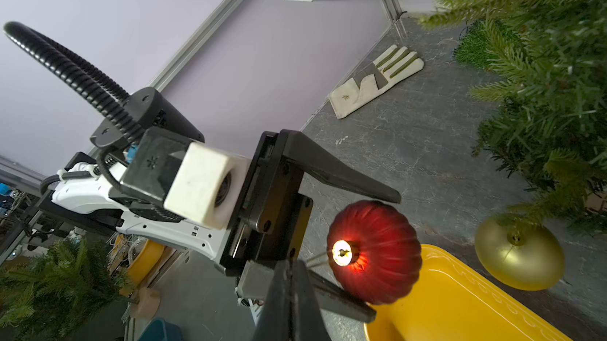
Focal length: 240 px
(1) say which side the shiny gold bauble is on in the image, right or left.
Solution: right
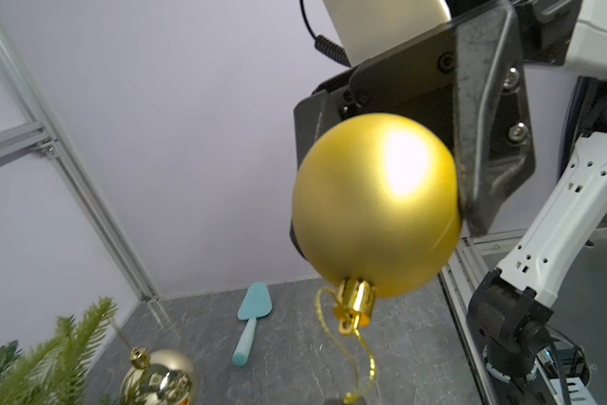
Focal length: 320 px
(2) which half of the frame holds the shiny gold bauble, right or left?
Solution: left
